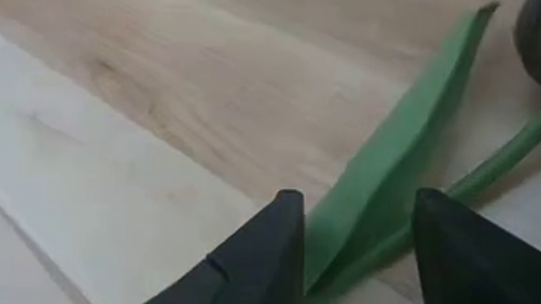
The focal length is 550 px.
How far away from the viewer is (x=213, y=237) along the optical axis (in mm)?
136

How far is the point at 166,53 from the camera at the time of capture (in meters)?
0.172

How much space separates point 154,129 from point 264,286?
0.331 ft

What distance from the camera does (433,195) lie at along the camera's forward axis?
0.101 meters

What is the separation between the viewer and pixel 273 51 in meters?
0.154

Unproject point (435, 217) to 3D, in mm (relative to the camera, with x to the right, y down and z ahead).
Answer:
(28, 11, 91)

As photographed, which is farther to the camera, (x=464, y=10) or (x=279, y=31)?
(x=279, y=31)

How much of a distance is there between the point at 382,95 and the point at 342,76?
0.013 m

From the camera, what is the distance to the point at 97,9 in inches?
7.80

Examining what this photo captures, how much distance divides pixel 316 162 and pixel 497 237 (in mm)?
57

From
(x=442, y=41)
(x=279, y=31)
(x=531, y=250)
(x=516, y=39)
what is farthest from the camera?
(x=279, y=31)

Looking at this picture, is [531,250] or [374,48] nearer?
[531,250]

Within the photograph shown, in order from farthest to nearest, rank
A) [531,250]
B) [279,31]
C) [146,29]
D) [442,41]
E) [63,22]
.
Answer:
[63,22], [146,29], [279,31], [442,41], [531,250]

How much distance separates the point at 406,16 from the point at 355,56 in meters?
0.017

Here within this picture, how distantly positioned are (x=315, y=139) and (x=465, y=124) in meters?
0.036

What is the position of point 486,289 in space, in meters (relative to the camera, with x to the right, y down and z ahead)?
(0.029, 0.018, 0.072)

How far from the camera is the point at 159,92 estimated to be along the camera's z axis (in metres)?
0.166

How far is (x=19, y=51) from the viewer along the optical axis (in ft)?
0.681

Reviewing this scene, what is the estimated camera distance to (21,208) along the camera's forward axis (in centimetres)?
17.0

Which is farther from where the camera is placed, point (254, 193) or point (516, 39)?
point (254, 193)

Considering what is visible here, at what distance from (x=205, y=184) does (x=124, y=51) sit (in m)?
0.064

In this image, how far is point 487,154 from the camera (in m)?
0.115

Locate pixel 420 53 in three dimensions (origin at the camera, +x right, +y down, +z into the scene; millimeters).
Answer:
(37, -24, 132)
